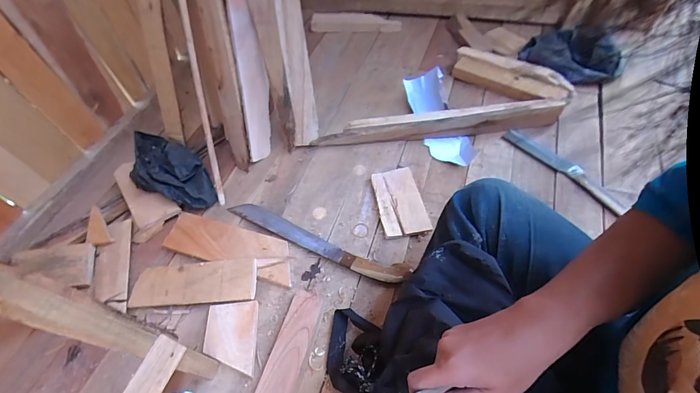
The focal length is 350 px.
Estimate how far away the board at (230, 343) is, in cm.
64.0
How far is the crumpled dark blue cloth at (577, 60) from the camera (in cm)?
94.6
